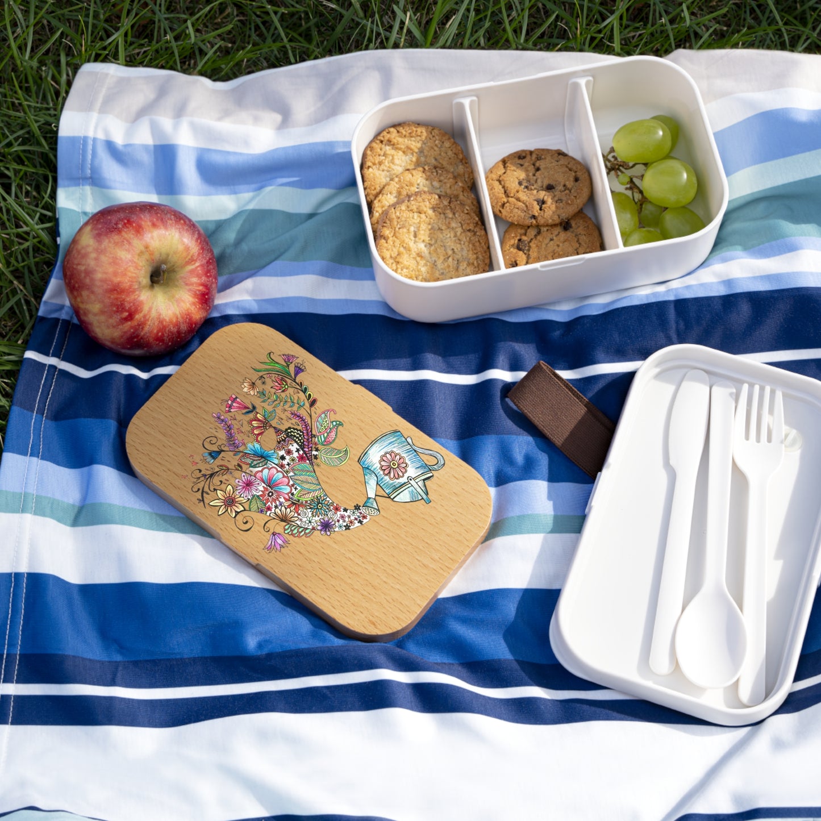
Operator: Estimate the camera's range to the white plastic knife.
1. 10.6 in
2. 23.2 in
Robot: 2
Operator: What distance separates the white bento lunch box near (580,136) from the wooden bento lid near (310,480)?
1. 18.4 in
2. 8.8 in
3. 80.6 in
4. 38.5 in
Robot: 2
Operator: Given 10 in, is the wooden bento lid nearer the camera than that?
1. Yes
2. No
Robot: 2
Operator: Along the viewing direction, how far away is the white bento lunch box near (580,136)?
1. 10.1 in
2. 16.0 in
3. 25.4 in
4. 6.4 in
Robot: 3
